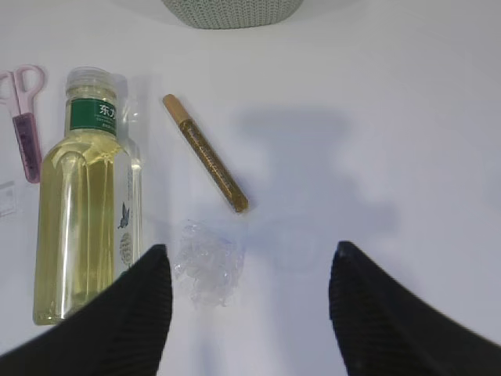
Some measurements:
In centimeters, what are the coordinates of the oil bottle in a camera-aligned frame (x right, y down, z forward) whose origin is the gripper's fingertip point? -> -12.4, -0.8, 16.4
